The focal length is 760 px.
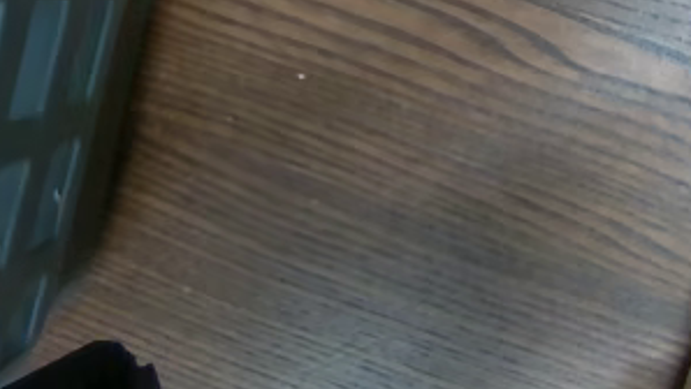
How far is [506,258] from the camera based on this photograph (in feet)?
0.76

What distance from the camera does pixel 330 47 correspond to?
230 mm

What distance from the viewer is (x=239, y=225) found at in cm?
25.0

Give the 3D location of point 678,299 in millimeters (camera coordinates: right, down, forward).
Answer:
(101, 33, 219)

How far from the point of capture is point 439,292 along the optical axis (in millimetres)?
238

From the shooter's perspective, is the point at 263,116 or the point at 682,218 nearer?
the point at 682,218

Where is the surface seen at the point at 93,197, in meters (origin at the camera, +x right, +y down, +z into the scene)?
(-0.073, 0.000, 0.247)

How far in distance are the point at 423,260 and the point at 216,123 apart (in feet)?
0.25

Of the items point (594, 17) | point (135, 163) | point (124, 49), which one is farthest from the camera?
point (135, 163)

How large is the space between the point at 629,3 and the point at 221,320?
162mm

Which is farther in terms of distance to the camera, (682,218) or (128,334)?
(128,334)

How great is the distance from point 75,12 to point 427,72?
95mm

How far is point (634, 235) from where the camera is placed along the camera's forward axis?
0.716 feet

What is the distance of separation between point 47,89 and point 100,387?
101 millimetres

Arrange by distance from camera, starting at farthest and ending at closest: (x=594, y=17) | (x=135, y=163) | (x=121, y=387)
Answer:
(x=135, y=163) → (x=594, y=17) → (x=121, y=387)

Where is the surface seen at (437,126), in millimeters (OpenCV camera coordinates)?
(28, -21, 227)

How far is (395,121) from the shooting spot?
0.23m

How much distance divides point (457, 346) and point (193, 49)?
4.83 inches

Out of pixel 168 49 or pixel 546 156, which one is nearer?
pixel 546 156

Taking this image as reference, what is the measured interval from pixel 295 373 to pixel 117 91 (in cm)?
10.3

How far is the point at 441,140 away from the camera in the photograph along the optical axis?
227 mm

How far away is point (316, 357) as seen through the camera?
0.831ft

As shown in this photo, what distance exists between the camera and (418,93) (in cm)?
22.6
